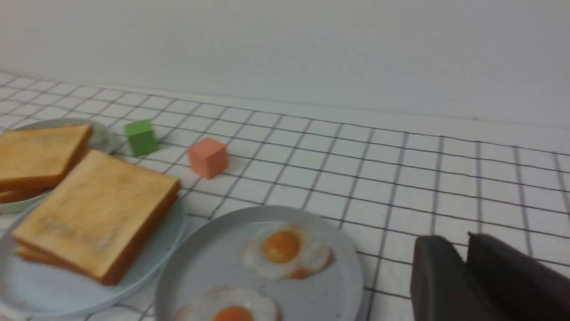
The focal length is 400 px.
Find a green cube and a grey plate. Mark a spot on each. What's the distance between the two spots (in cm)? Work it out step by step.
Green cube: at (143, 141), depth ≈ 55.3 cm
Grey plate: at (321, 298), depth ≈ 36.7 cm
Difference across the image ≈ 27.7 cm
Depth difference = 55.3 - 36.7 = 18.6 cm
Straight-line distance = √(difference across the image² + depth difference²) = √(27.7² + 18.6²) = 33.4 cm
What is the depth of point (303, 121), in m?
0.622
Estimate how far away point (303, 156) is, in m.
0.547
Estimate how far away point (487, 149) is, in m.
0.543
